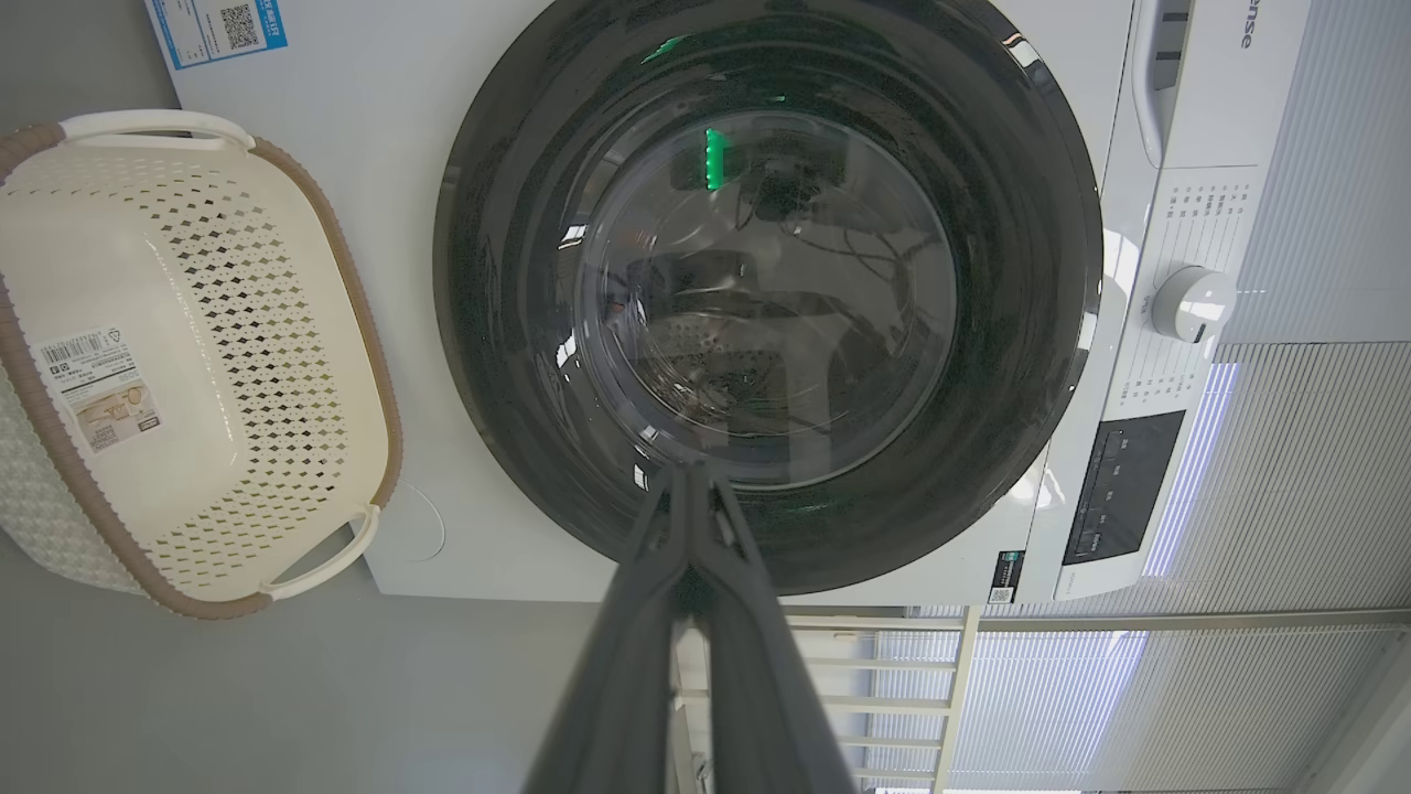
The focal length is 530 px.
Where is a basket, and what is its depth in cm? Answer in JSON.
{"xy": [203, 437], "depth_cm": 42.0}
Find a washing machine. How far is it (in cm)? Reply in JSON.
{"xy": [806, 240], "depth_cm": 38.8}
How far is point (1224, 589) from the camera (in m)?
1.343
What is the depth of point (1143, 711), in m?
1.520
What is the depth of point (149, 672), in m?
0.365
